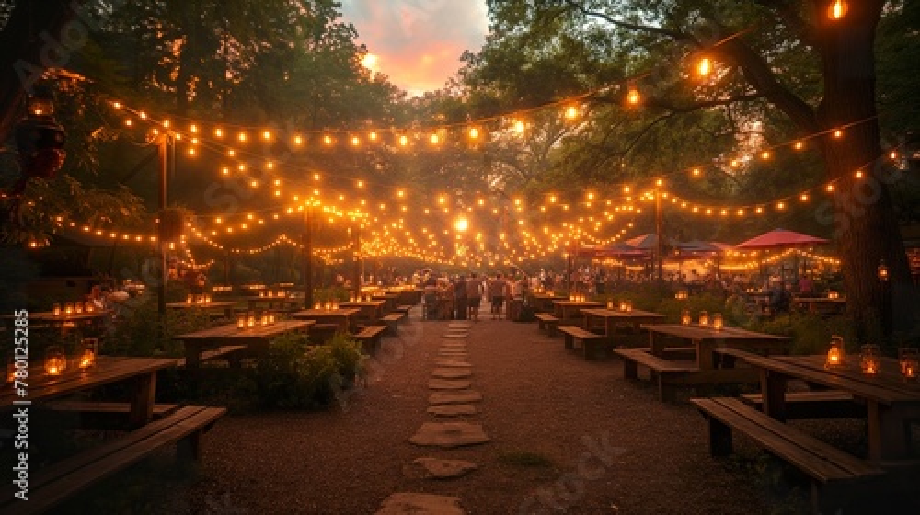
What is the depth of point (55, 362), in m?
3.645
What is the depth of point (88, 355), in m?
3.986
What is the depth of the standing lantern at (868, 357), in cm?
408.0
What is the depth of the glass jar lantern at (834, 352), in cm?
437.7
